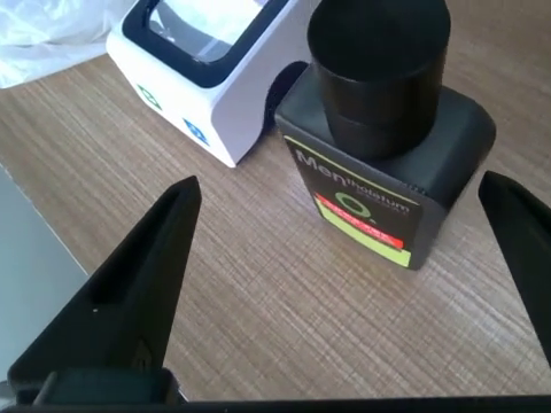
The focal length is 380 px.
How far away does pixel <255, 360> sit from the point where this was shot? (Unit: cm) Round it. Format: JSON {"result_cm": 19}
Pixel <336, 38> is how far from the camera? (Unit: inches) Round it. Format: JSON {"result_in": 3}
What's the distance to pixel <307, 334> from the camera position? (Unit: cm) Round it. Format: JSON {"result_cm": 19}
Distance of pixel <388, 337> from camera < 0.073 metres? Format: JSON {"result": false}
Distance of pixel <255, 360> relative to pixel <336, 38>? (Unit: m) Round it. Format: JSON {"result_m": 0.16}
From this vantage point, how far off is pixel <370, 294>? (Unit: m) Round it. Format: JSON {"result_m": 0.18}
